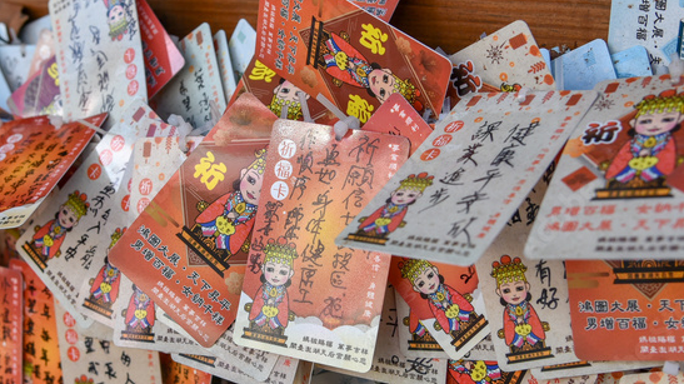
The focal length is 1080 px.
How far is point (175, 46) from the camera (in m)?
0.470
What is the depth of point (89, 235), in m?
0.451
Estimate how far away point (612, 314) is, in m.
0.357
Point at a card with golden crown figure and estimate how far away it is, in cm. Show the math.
Pixel: (468, 176)
Edge pixels: (353, 247), (578, 91)
Size in pixels = sqrt((578 - 353)^2 + (247 - 91)^2) = 274 px
Actual size ≈ 8.8 cm
Distance from the camera = focal length * actual size / size in pixels = 1080 * 8.8 / 274 = 34.7 cm
